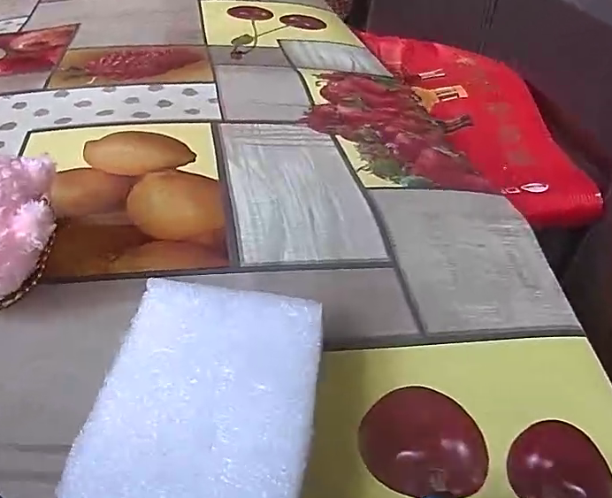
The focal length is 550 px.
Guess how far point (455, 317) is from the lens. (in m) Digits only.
0.188

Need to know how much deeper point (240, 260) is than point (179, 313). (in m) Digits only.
0.052

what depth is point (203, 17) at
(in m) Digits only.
0.431

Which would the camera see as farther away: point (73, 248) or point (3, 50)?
point (3, 50)

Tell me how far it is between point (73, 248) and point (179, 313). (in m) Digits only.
0.072

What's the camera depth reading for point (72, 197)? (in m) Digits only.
0.216

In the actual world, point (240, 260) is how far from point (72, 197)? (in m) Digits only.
0.082

